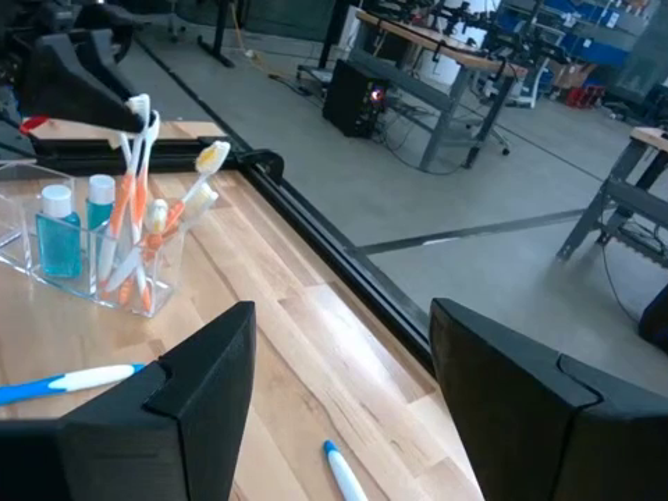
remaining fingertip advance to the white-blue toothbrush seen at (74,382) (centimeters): 18.6
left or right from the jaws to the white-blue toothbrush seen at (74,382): left
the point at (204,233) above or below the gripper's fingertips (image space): above
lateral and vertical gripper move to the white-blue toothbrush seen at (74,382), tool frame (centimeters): 18.7 left, 16.0 down
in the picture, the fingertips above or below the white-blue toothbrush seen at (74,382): above
